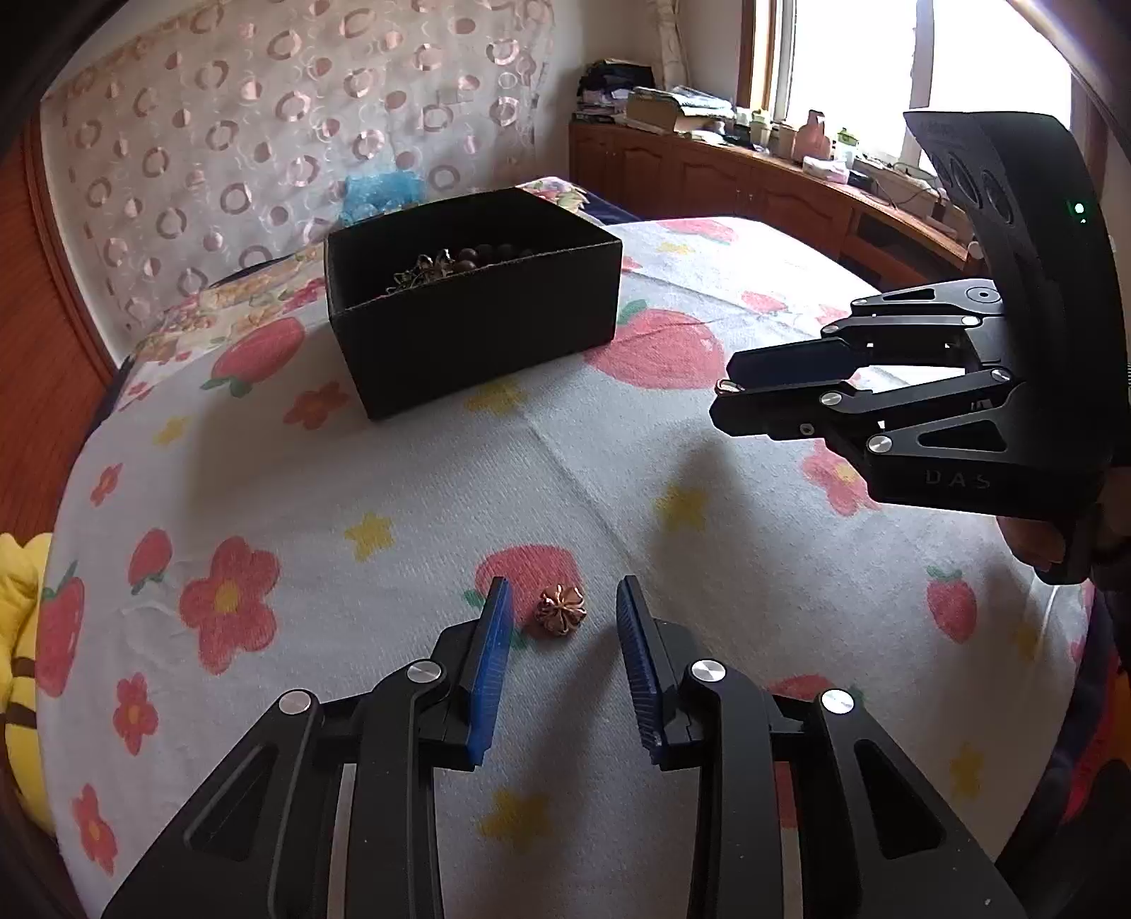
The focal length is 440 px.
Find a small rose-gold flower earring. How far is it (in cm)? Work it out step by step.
Position in the image: (560, 610)
Endpoints: (534, 610), (586, 610)
Span in the image = 586 − 534 = 52 px
Actual span ≈ 1.5 cm
Distance from the camera = focal length × actual span ÷ span in the image = 440 × 1.5 ÷ 52 = 12.7 cm
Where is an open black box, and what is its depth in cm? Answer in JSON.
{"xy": [481, 340], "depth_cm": 17.4}
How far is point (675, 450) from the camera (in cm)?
16.9
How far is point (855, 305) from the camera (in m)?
0.148
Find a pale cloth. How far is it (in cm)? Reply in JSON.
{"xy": [425, 495], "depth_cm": 15.4}
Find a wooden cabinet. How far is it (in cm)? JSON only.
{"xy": [707, 177], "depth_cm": 122.6}
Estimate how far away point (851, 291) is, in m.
0.282
